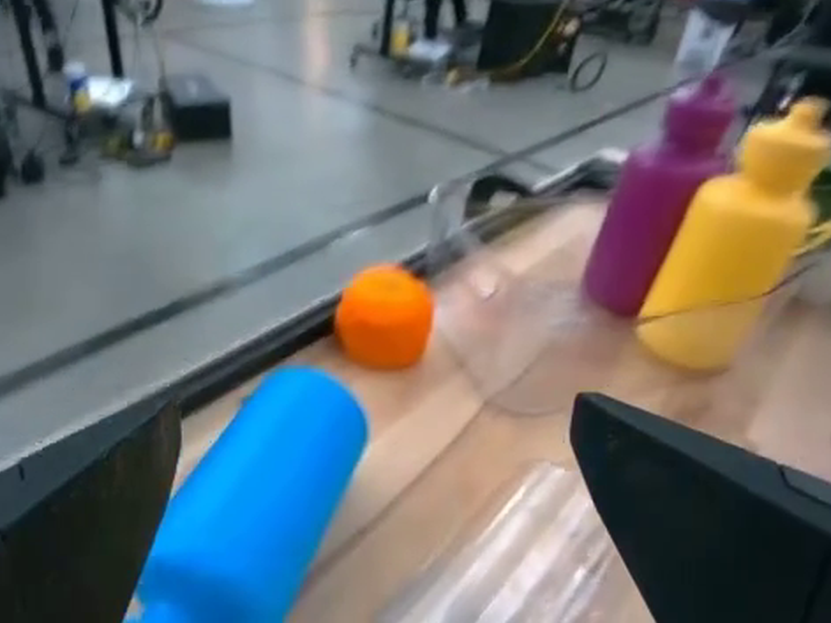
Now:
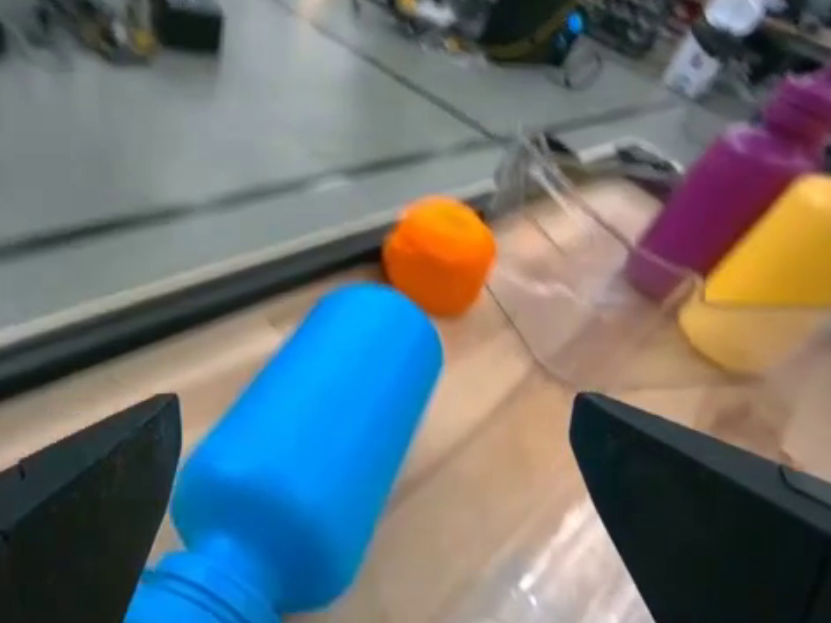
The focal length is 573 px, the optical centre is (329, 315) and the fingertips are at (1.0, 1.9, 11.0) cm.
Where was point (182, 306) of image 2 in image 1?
[176, 397]
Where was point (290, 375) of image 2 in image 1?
[226, 463]
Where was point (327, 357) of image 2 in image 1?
[251, 441]
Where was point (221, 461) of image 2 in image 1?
[164, 544]
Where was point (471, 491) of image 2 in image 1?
[418, 531]
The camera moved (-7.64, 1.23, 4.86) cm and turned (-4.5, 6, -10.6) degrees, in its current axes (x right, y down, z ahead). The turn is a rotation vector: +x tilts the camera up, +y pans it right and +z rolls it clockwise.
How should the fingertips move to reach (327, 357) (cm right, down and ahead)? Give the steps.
Match in image 1: (251, 441)
Lens distortion: small
Corrected for the turn = (251, 441) rotated by (4.5, -6, 10.6) degrees = (172, 375)
Shift in x = 172 - 327 = -155 px
Pixels from centre = 172 - 329 = -157 px
Depth = (focal length * move right - pixels from centre * move ahead) / shift = (573 * (-7.64) - (-157) * 4.86) / (-155) = (-4377.72 - (-763.02)) / (-155) = -3614.7 / (-155) = 23.3 cm
Right of the camera = (x - centre x) * depth / focal length = (327 - 329) * 23.3 / 573 = -0.1 cm
Down from the camera = (y - centre y) * depth / focal length = (357 - 315) * 23.3 / 573 = 1.7 cm
From the fingertips = (right, down, depth) - fingertips = (-0.1, 1.7, 23.3) - (1.0, 1.9, 11.0) = (-1.1, -0.2, 12.3) cm
Would closing now pinch that exact spot? no
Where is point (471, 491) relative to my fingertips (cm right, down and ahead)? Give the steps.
Match in image 1: (418, 531)
Lens distortion: small
Corrected for the turn = (418, 531) rotated by (4.5, -6, 10.6) degrees = (320, 487)
Shift in x = 320 - 471 = -151 px
Pixels from centre = 320 - 329 = -9 px
Depth = (focal length * move right - pixels from centre * move ahead) / shift = (573 * (-7.64) - (-9) * 4.86) / (-151) = (-4377.72 - (-43.74)) / (-151) = -4333.98 / (-151) = 28.7 cm
Right of the camera = (x - centre x) * depth / focal length = (471 - 329) * 28.7 / 573 = 7.1 cm
Down from the camera = (y - centre y) * depth / focal length = (491 - 315) * 28.7 / 573 = 8.8 cm
From the fingertips = (right, down, depth) - fingertips = (7.1, 8.8, 28.7) - (1.0, 1.9, 11.0) = (6.1, 6.9, 17.7) cm
Would closing now pinch that exact spot? no
